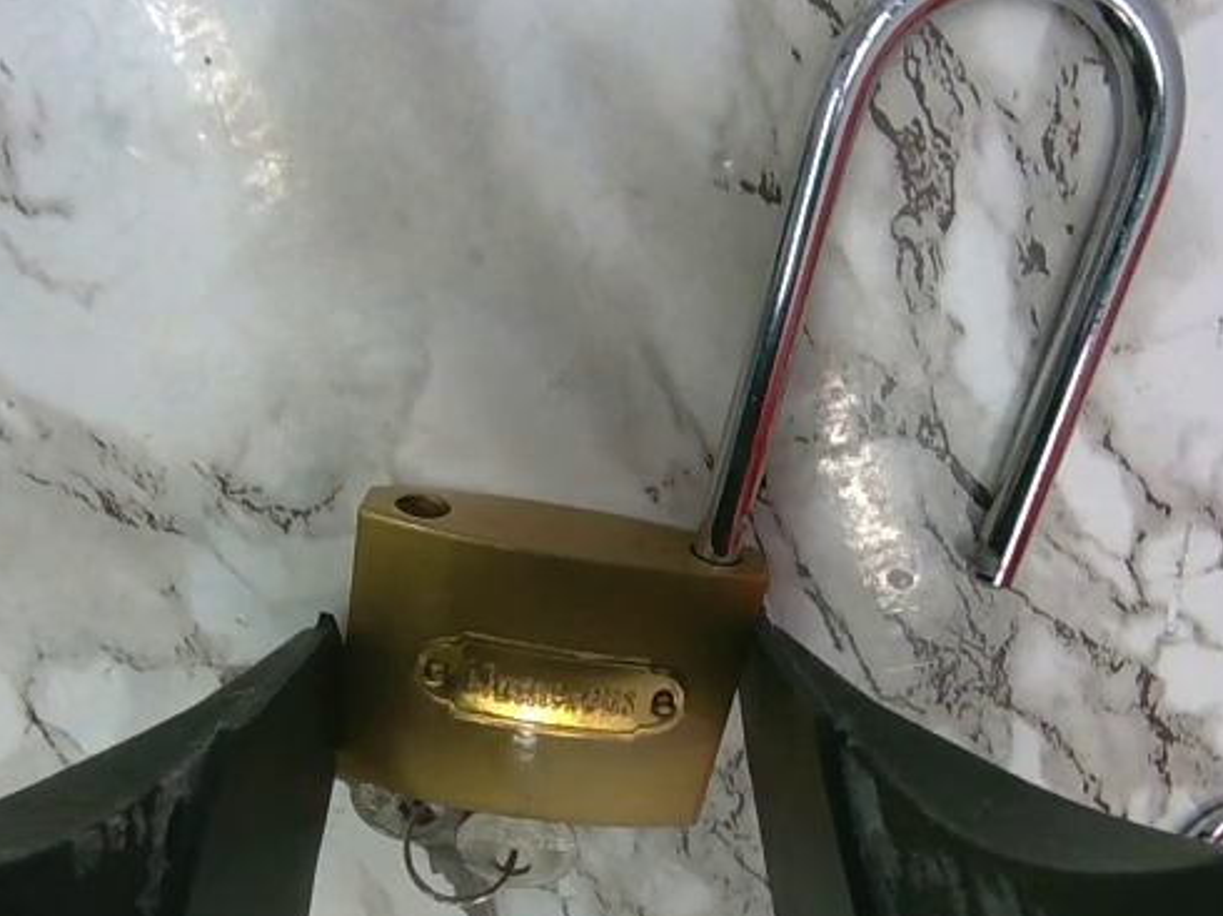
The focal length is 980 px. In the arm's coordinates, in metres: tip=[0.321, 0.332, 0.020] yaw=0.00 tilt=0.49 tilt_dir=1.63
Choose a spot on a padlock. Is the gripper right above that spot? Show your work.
Padlock: pixel (550, 652)
Going straight down, the gripper lands at: (540, 649)
Offset right in the picture ≈ 0.002 m
Offset up in the picture ≈ 0.006 m
Picture right, in the arm's axes = (cos(yaw), sin(yaw)) = (cos(0.00), sin(0.00)) = (1.000, 0.000)
Picture up, in the arm's axes = (-sin(yaw), cos(yaw)) = (0.000, 1.000)
Move = offset right * picture right + offset up * picture up = 0.002 * (1.000, 0.000) + 0.006 * (0.000, 1.000) = (0.002, 0.006) m
New position = tip + move = (0.321, 0.332) + (0.002, 0.006) = (0.323, 0.338) m
Length of the move = sqrt(0.002^2 + 0.006^2) = 0.006 m
Lined up (within 0.02 m)? 0.006 < 0.02, so yes
